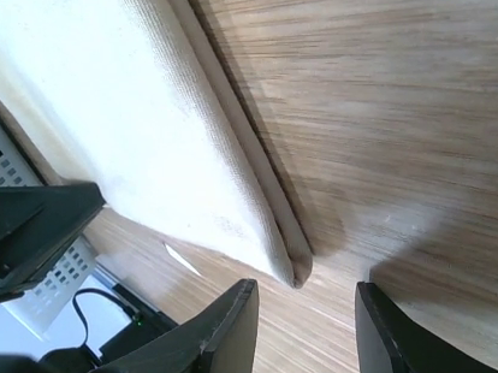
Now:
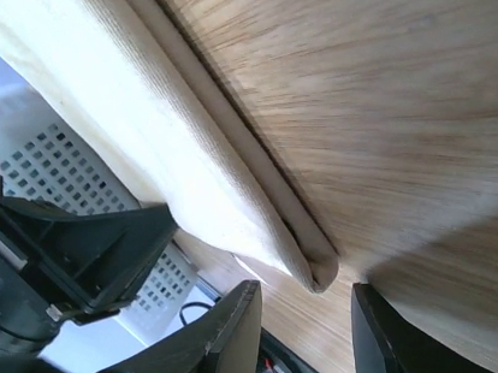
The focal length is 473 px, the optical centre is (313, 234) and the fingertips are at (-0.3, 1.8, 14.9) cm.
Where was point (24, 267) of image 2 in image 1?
out of view
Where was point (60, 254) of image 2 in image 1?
out of view
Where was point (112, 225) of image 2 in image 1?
[27, 200]
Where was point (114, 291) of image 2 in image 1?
[25, 272]
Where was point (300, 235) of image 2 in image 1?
[288, 236]
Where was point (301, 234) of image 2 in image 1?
[290, 234]
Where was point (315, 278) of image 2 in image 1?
[296, 276]
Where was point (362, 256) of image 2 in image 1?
[343, 258]
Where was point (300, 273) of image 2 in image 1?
[282, 270]
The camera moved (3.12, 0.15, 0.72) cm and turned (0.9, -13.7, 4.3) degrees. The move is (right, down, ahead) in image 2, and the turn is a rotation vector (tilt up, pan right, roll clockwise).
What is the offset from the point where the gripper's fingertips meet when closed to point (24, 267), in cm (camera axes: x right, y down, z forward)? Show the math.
In image 1: out of view, so can't triangulate
Estimated depth ≈ 29.8 cm
Right of the camera ≈ -18.4 cm
Down from the camera ≈ 2.1 cm
From the fingertips = (right, down, depth) − fingertips = (-18.4, 2.1, 29.8) − (-0.3, 1.8, 14.9) = (-18.1, 0.3, 14.9) cm
Between the fingers? no
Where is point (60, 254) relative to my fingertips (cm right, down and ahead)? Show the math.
In image 1: out of view, so can't triangulate
Estimated depth ≈ 31.1 cm
Right of the camera ≈ -16.8 cm
Down from the camera ≈ 1.4 cm
From the fingertips = (right, down, depth) − fingertips = (-16.8, 1.4, 31.1) − (-0.3, 1.8, 14.9) = (-16.5, -0.4, 16.2) cm
Between the fingers? no
